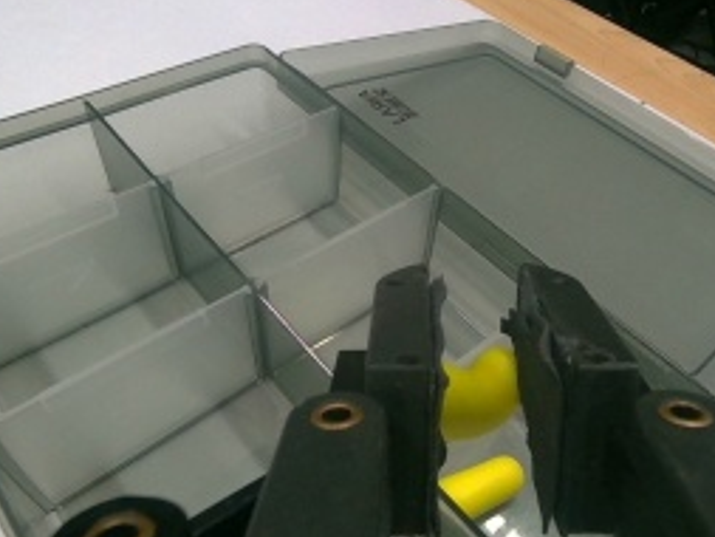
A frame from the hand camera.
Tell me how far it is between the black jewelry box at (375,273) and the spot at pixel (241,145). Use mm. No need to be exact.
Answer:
Not in view.
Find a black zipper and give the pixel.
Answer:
Not found.
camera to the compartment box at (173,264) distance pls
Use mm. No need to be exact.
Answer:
201 mm.
